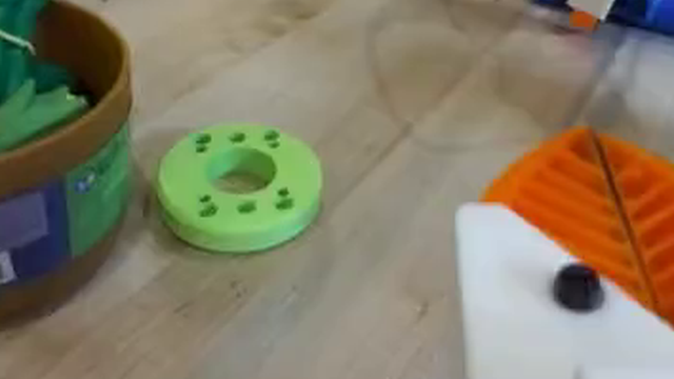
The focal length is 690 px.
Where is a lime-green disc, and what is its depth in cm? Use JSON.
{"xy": [238, 178], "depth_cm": 39.8}
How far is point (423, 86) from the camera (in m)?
0.512
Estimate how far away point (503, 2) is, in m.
0.645
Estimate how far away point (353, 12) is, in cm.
58.4
